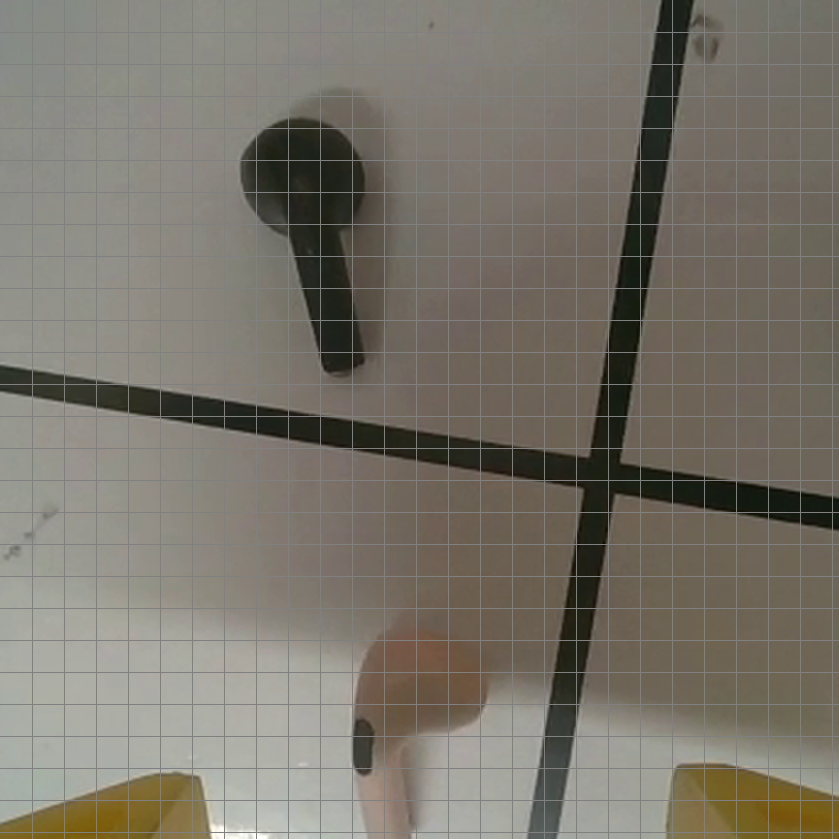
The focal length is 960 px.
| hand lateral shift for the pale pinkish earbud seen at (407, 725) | Left by 0.003 m. |
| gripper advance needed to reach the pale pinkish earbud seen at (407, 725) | 0.027 m. |
